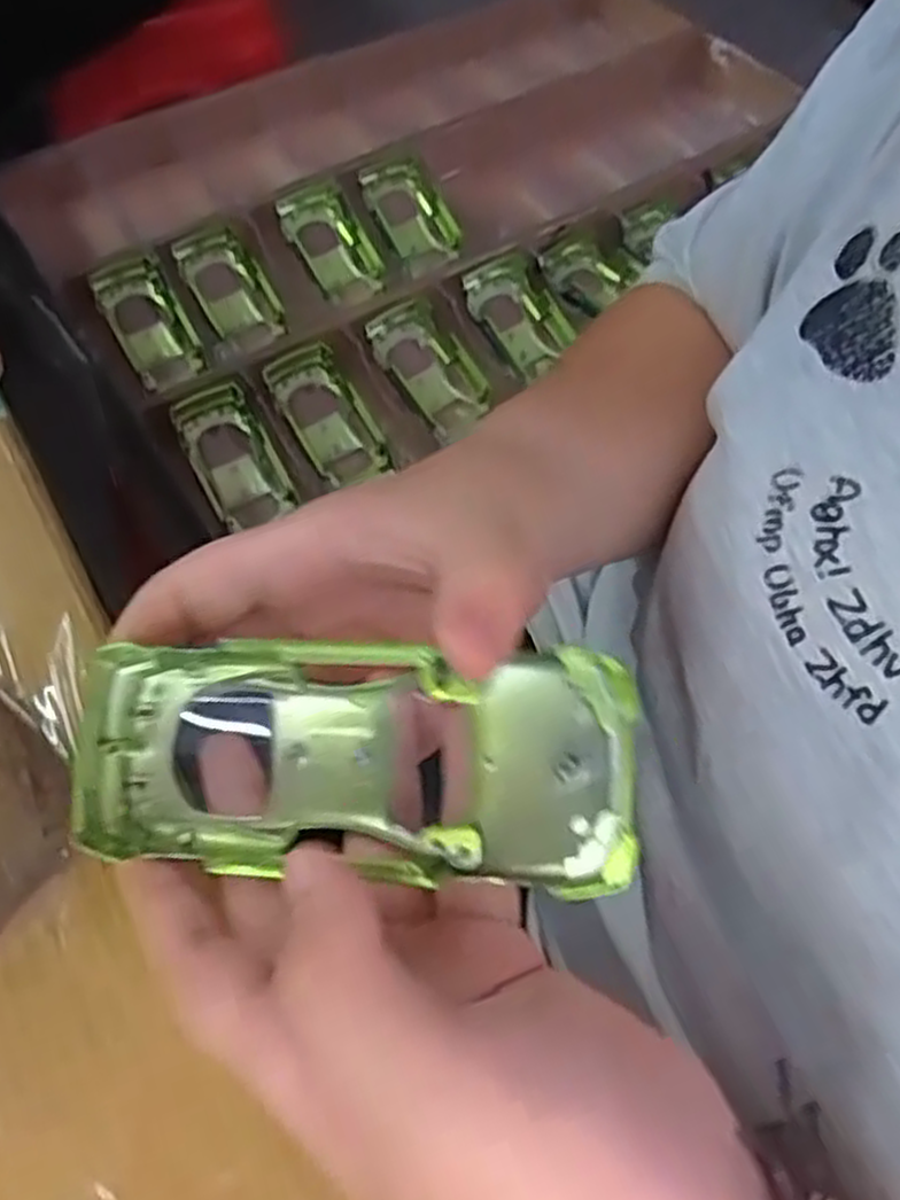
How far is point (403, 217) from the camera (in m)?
0.724
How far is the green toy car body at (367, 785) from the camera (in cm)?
22.4
